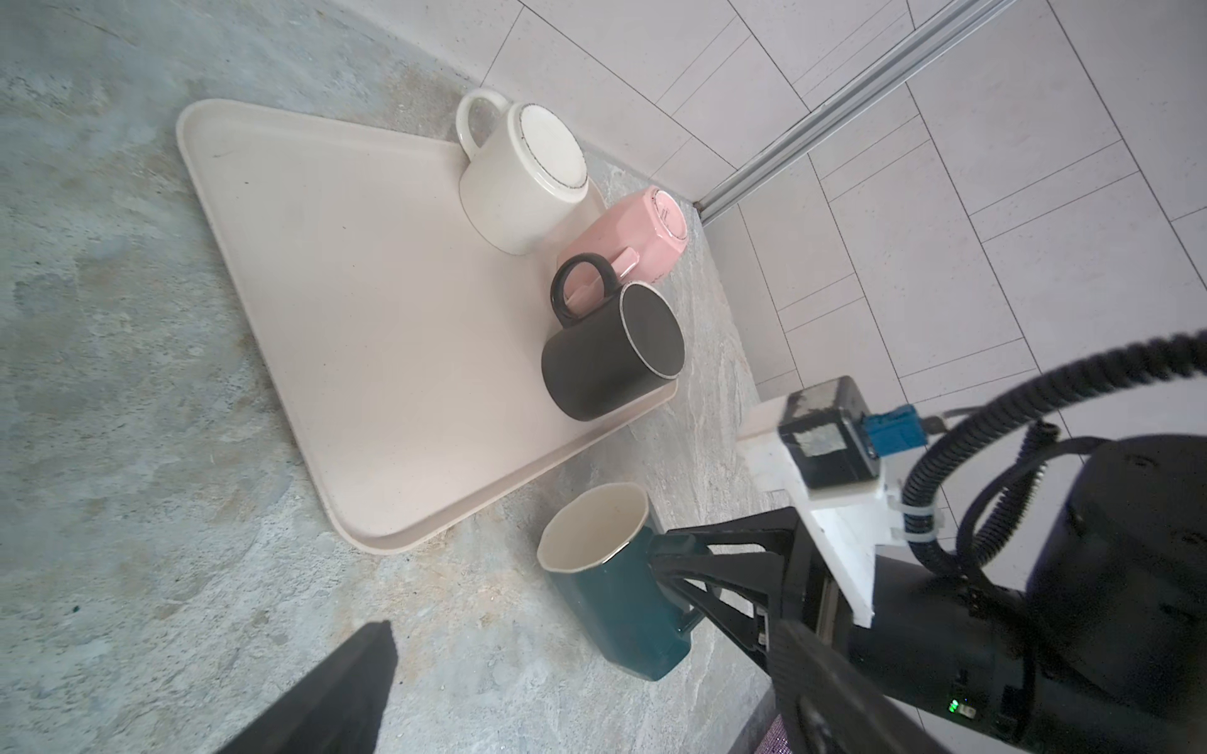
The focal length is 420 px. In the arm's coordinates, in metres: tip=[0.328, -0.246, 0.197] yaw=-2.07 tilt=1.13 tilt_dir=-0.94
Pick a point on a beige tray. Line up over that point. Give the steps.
Beige tray: at (404, 323)
Where the gripper would land: (346, 637)
Offset right in the picture ≈ -0.009 m (as if seen from straight overhead; perspective puts the point's pixel right of the landing spot)
Offset up in the picture ≈ 0.178 m
Picture right, in the arm's axes = (cos(yaw), sin(yaw)) = (cos(-2.07), sin(-2.07)) = (-0.479, -0.878)
Picture up, in the arm's axes = (-sin(yaw), cos(yaw)) = (0.878, -0.479)
Move = offset right × picture right + offset up × picture up = -0.009 × (-0.479, -0.878) + 0.178 × (0.878, -0.479) = (0.161, -0.077) m
Target = tip + move = (0.328, -0.246) + (0.161, -0.077) = (0.489, -0.323) m
Length of the move = √(0.161² + (-0.077)²) = 0.178 m
Lined up already (within 0.02 m)? 0.178 ≥ 0.02, so no
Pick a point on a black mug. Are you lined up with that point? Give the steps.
Black mug: at (613, 357)
Where the gripper would land: (346, 637)
Offset right in the picture ≈ 0.118 m
Offset up in the picture ≈ 0.170 m
Picture right, in the arm's axes = (cos(yaw), sin(yaw)) = (cos(-2.07), sin(-2.07)) = (-0.479, -0.878)
Picture up, in the arm's axes = (-sin(yaw), cos(yaw)) = (0.878, -0.479)
Move = offset right × picture right + offset up × picture up = 0.118 × (-0.479, -0.878) + 0.170 × (0.878, -0.479) = (0.093, -0.185) m
Target = tip + move = (0.328, -0.246) + (0.093, -0.185) = (0.421, -0.431) m
Length of the move = √(0.093² + (-0.185)²) = 0.207 m
Lined up (within 0.02 m)? 0.207 ≥ 0.02, so no
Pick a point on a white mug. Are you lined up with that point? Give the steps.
White mug: at (525, 174)
Where the gripper would land: (346, 637)
Offset right in the picture ≈ 0.031 m
Offset up in the picture ≈ 0.286 m
Picture right, in the arm's axes = (cos(yaw), sin(yaw)) = (cos(-2.07), sin(-2.07)) = (-0.479, -0.878)
Picture up, in the arm's axes = (-sin(yaw), cos(yaw)) = (0.878, -0.479)
Move = offset right × picture right + offset up × picture up = 0.031 × (-0.479, -0.878) + 0.286 × (0.878, -0.479) = (0.236, -0.164) m
Target = tip + move = (0.328, -0.246) + (0.236, -0.164) = (0.564, -0.410) m
Length of the move = √(0.236² + (-0.164)²) = 0.287 m
Lined up (within 0.02 m)? 0.287 ≥ 0.02, so no
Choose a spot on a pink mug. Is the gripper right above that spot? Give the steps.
Pink mug: at (639, 234)
Where the gripper would land: (346, 637)
Offset right in the picture ≈ 0.131 m
Offset up in the picture ≈ 0.281 m
Picture right, in the arm's axes = (cos(yaw), sin(yaw)) = (cos(-2.07), sin(-2.07)) = (-0.479, -0.878)
Picture up, in the arm's axes = (-sin(yaw), cos(yaw)) = (0.878, -0.479)
Move = offset right × picture right + offset up × picture up = 0.131 × (-0.479, -0.878) + 0.281 × (0.878, -0.479) = (0.184, -0.250) m
Target = tip + move = (0.328, -0.246) + (0.184, -0.250) = (0.512, -0.496) m
Length of the move = √(0.184² + (-0.250)²) = 0.310 m
Lined up (within 0.02 m)? 0.310 ≥ 0.02, so no
